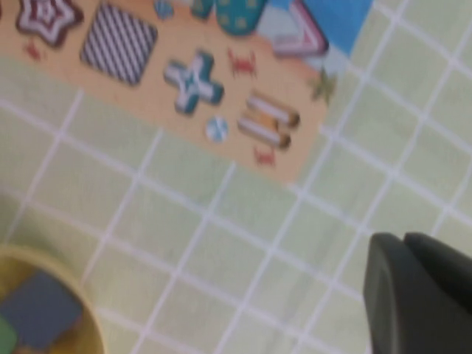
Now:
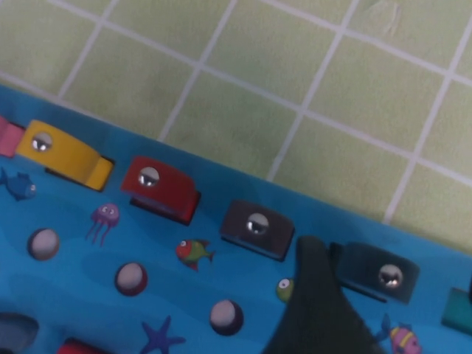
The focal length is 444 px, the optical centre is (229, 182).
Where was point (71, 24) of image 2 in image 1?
out of view
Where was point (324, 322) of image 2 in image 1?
on the gripper
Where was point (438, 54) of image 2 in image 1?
out of view
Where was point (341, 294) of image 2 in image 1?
on the gripper
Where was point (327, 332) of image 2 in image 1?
on the gripper
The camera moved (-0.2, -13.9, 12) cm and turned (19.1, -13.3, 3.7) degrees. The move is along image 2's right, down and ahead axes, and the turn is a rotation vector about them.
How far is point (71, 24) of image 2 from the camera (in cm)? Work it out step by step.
Match in image 1: out of view, so can't triangulate
Estimated depth ≈ 20.9 cm
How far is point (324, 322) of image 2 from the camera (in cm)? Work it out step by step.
Match in image 1: it moves with the camera, so can't triangulate
Estimated depth ≈ 7.2 cm
